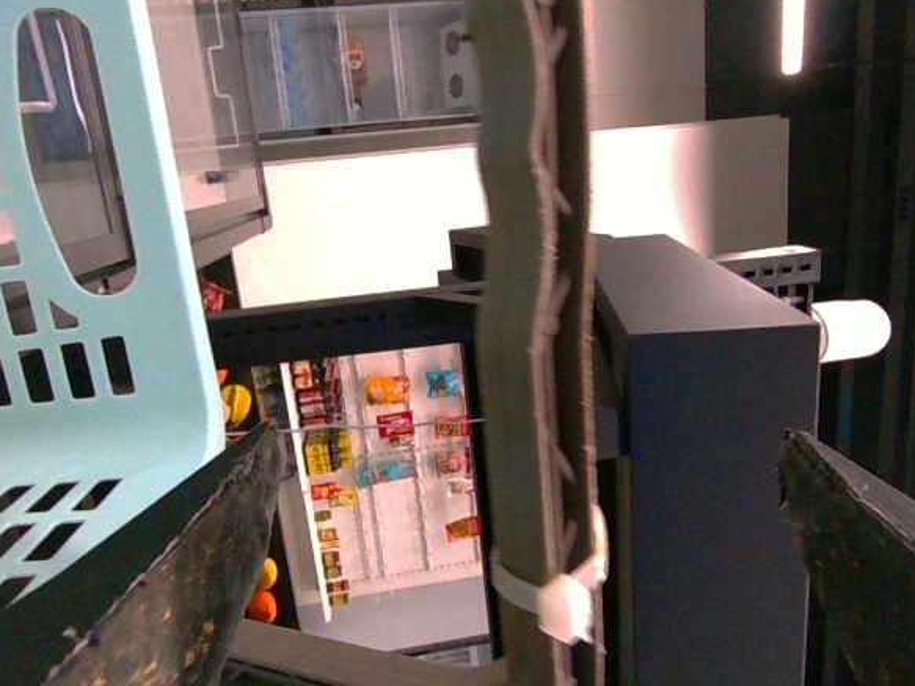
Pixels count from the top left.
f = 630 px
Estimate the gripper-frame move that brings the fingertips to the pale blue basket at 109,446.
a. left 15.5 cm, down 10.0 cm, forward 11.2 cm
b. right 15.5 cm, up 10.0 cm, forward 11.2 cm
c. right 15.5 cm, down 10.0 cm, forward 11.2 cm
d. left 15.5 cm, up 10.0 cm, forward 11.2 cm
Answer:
a.
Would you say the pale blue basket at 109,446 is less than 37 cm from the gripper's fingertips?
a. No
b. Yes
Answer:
b.
